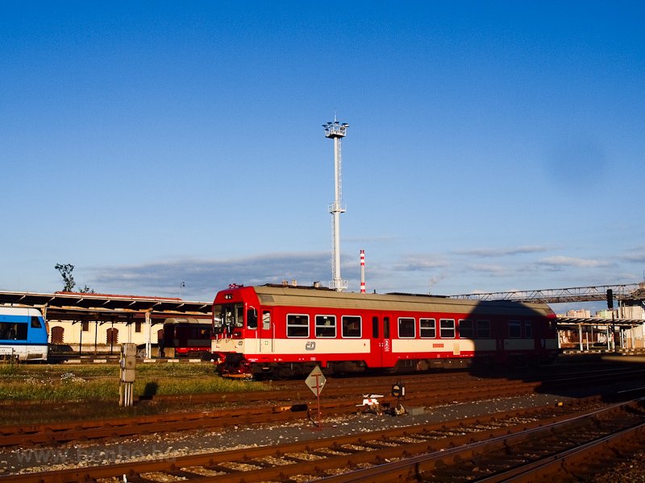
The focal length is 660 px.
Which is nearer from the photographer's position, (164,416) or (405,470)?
(405,470)

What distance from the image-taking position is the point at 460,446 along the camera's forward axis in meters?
12.4

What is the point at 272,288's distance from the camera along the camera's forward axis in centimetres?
2602

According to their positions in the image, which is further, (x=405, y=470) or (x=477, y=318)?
(x=477, y=318)

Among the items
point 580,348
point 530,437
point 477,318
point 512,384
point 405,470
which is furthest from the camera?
point 580,348

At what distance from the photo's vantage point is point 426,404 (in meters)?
19.5

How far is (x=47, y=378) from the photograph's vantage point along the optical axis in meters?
25.4

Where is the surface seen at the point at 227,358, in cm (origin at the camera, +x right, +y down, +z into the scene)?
(-365, 452, 2541)

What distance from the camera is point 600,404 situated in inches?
777

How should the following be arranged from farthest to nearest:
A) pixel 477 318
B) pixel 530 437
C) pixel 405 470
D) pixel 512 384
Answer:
pixel 477 318 → pixel 512 384 → pixel 530 437 → pixel 405 470

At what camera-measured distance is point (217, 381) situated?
944 inches

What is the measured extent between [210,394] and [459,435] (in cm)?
920

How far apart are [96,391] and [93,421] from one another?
7264 mm

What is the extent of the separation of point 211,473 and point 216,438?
3185 millimetres

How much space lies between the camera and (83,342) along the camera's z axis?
237 feet

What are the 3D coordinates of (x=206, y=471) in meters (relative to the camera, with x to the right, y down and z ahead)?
(-1.82, 3.63, 10.40)

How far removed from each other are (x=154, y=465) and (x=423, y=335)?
71.3ft

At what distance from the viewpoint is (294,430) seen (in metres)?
14.6

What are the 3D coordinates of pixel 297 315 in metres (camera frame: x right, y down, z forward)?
(-0.97, 2.90, 25.95)

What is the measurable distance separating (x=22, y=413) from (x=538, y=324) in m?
29.1

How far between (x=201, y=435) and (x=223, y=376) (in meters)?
13.1

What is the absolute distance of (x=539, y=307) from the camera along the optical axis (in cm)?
3866

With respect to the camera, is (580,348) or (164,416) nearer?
(164,416)
